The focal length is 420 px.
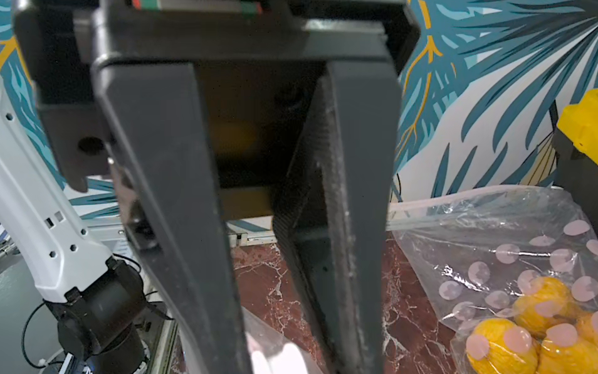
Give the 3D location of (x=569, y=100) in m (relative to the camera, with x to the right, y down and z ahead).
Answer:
(0.420, -0.120, 0.690)

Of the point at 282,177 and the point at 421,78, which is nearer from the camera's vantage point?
the point at 282,177

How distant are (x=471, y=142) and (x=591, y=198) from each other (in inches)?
8.09

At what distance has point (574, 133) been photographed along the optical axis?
0.59 m

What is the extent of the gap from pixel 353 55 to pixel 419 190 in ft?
2.24

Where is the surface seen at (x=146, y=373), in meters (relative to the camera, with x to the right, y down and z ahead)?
(-0.183, 0.209, 0.479)

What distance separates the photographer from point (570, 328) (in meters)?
0.41

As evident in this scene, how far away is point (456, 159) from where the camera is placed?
73.2cm

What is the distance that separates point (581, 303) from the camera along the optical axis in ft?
1.38

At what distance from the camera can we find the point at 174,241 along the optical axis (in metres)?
0.08

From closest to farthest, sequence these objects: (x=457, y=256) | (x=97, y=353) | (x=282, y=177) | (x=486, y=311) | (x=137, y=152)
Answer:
1. (x=137, y=152)
2. (x=282, y=177)
3. (x=97, y=353)
4. (x=486, y=311)
5. (x=457, y=256)

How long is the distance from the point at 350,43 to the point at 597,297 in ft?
1.45

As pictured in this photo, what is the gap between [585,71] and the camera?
0.67 metres

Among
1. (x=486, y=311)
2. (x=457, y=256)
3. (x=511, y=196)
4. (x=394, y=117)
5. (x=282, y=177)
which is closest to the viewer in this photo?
(x=394, y=117)

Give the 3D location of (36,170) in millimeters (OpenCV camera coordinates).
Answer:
(-232, -12, 373)

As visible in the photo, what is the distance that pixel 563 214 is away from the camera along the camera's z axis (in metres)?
0.52

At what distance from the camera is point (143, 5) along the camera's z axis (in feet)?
0.32

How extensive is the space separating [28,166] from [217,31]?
1.130 feet

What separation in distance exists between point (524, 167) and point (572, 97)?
118 mm

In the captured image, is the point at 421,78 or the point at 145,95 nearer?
the point at 145,95

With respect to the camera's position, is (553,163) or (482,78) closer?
(482,78)

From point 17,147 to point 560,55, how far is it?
27.60 inches

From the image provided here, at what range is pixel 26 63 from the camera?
10.1cm
